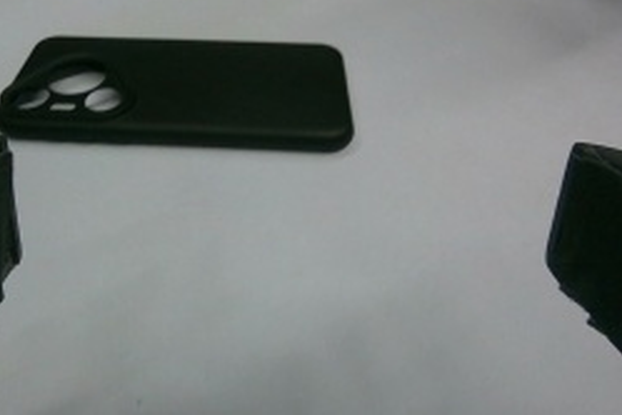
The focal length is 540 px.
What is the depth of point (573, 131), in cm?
25.2
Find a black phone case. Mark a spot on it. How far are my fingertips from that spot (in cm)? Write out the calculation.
Where the fingertips would meet: at (278, 176), depth ≈ 11.4 cm
Black phone case: at (191, 93), depth ≈ 25.6 cm
Ahead = object depth - fingertip depth = 25.6 - 11.4 = 14.2 cm
Right of the fingertips ≈ -2.9 cm
Down from the fingertips ≈ -3.0 cm
Distance = sqrt(ahead^2 + right^2 + down^2) = sqrt(14.2^2 + (-2.9)^2 + (-3.0)^2) = 14.8 cm
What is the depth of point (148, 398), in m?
0.16
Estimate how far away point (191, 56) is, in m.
0.28
